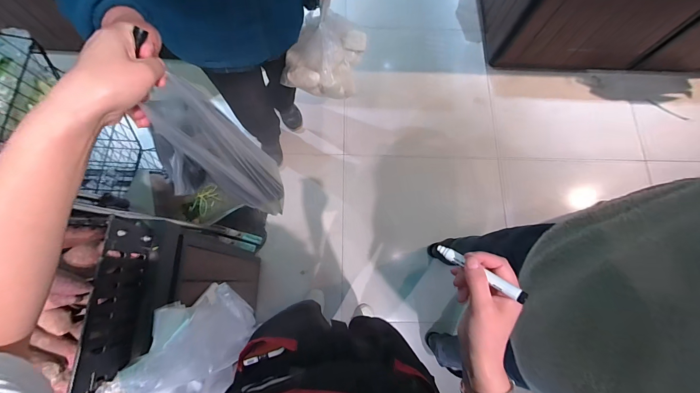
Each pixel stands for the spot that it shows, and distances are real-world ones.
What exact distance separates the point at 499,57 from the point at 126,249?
1845 millimetres

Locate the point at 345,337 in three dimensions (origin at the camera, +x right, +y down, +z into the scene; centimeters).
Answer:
(-0.9, 26.6, 58.4)

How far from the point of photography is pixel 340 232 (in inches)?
57.65

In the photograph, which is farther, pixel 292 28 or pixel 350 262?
pixel 350 262

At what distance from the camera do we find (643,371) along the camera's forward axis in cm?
37.9

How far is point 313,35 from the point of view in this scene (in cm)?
97.6

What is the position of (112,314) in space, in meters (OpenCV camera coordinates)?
(-0.405, 0.202, 0.530)

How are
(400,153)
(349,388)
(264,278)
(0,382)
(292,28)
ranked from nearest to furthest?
1. (0,382)
2. (349,388)
3. (292,28)
4. (264,278)
5. (400,153)

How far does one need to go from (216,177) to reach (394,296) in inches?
44.07

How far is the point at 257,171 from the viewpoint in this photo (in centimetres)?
57.7

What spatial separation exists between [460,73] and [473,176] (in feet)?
1.854

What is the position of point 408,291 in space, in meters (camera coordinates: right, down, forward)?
(0.270, 0.440, 1.438)

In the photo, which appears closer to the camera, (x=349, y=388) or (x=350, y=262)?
(x=349, y=388)

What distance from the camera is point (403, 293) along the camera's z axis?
4.714 feet

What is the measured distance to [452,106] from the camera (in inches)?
63.90

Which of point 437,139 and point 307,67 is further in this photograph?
point 437,139

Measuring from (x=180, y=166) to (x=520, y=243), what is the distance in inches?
33.44

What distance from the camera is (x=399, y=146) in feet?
5.350

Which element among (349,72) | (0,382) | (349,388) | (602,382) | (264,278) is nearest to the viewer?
(0,382)

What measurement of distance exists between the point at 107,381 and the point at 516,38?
1.951 metres

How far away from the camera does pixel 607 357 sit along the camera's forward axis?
1.349 ft

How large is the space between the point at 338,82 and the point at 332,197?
0.614 meters

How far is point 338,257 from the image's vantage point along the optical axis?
143.9 cm
